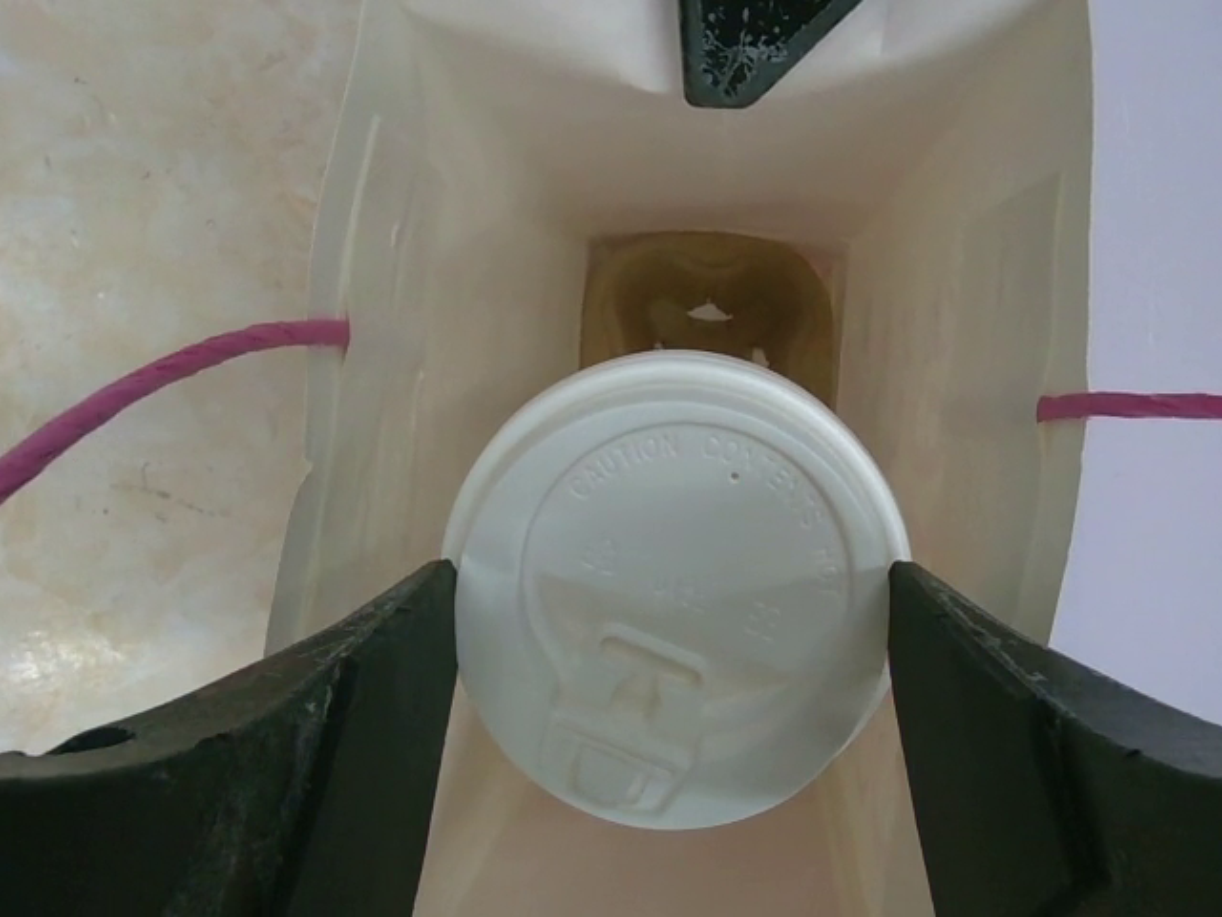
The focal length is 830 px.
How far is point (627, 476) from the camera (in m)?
0.14
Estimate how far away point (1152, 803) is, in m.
0.06
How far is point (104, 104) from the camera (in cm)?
26.2
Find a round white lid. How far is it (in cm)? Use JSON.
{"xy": [678, 535], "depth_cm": 14.1}
